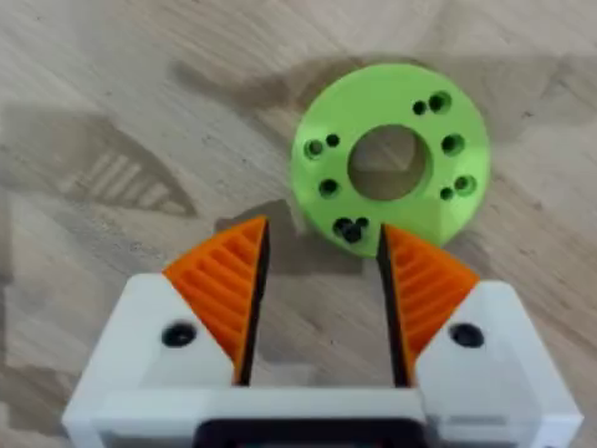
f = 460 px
Query: Pick the nearer of the point at (486, 213) and the point at (218, 320).
Result: point at (218, 320)
Query: What's the depth to the lime-green disc @ (392, 154), in m? Digits only.
Result: 0.221
Query: In this photo, does the point at (593, 334) lie less than 0.6 meters from the point the shot was taken from? Return a boolean.
Result: True
Query: Has the point at (577, 135) got more than 0.4 meters of space between it and the camera? Return a boolean.
Result: False
